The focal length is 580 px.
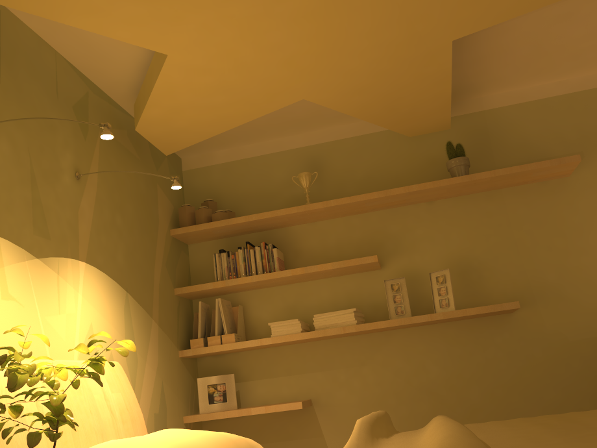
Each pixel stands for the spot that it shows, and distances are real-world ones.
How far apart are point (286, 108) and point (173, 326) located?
1570 mm

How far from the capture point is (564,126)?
376 cm

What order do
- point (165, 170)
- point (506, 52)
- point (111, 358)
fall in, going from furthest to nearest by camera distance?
point (165, 170) > point (506, 52) > point (111, 358)

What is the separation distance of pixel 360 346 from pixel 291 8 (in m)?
2.18

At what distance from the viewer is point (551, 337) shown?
3.47 metres

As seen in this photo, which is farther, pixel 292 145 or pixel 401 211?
pixel 292 145

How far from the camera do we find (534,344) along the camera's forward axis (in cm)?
348

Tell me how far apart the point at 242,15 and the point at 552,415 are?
6.72 ft

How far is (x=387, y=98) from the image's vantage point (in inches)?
128

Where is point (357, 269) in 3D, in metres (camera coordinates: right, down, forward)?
(0.37, 0.29, 3.66)

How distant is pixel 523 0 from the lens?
8.25 feet

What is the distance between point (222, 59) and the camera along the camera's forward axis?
266cm

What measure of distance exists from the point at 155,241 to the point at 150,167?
0.50m

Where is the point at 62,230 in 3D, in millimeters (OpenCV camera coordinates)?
(-1073, 31, 2627)

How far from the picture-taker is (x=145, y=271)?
338 cm

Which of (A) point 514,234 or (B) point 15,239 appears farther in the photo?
(A) point 514,234

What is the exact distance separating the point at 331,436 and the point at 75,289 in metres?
1.87

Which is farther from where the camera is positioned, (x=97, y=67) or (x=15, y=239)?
(x=97, y=67)

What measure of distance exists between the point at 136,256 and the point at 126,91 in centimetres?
94

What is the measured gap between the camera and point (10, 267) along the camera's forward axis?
88.1 inches

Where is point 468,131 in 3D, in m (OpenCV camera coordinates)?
(1.15, -0.62, 3.89)

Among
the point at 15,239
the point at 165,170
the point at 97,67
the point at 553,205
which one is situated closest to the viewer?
the point at 15,239

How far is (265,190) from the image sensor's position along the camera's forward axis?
4100 mm
